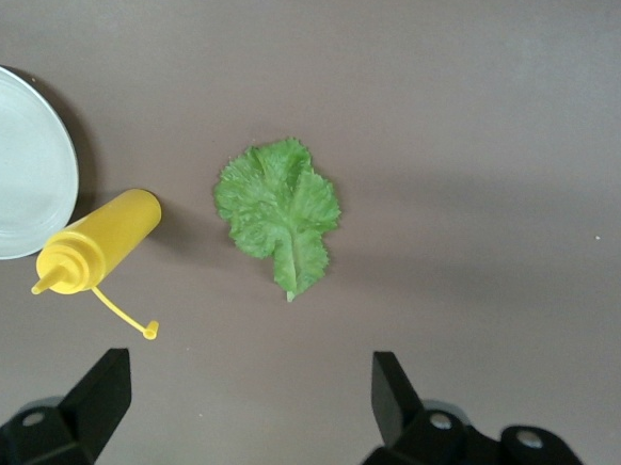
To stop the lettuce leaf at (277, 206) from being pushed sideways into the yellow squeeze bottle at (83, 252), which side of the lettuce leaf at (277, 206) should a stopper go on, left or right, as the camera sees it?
left
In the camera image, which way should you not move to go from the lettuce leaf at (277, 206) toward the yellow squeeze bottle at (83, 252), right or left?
right
